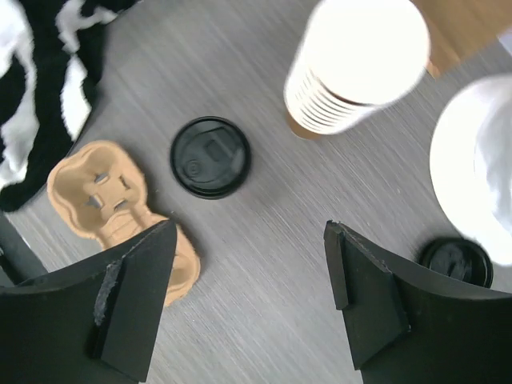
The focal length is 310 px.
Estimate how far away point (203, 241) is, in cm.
41.7
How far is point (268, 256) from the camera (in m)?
0.420
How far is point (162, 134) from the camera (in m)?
0.423
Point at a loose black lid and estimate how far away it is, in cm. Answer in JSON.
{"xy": [456, 260], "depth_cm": 41.4}
